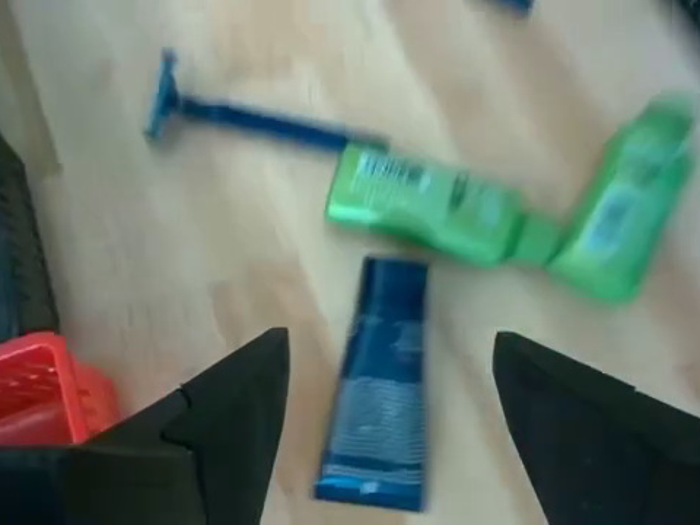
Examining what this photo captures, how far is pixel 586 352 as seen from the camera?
0.687ft

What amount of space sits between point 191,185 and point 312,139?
0.202 feet

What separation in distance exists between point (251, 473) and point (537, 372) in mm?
53

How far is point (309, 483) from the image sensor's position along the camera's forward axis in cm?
19.3

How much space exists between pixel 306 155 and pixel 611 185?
138mm

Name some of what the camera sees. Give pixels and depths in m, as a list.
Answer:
- flat dark blue tube (376, 382): 0.185 m

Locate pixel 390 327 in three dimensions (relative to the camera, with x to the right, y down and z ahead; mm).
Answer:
(16, 25, 185)

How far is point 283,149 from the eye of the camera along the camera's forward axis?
22.9 centimetres

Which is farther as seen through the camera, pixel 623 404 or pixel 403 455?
pixel 403 455

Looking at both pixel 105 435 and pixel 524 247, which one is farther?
pixel 524 247

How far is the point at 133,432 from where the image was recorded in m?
0.061

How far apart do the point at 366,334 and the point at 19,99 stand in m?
0.207

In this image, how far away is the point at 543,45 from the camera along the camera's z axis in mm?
247

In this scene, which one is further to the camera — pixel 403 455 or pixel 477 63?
pixel 477 63

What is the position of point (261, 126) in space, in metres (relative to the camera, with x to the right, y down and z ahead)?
(-0.042, -0.065, 0.226)

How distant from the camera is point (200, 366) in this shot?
203mm

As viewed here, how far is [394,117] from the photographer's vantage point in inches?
9.25

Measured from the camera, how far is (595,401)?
2.78 inches
